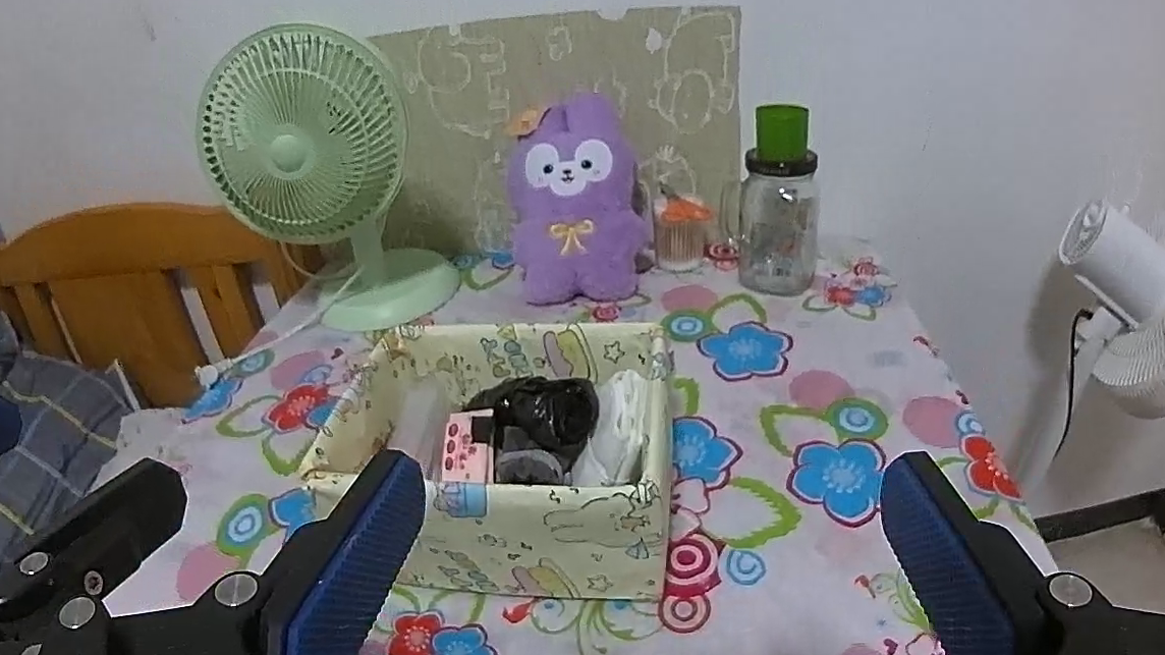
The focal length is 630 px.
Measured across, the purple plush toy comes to 130 mm.
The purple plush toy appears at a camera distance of 618 mm.
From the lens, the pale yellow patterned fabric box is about 301 mm away.
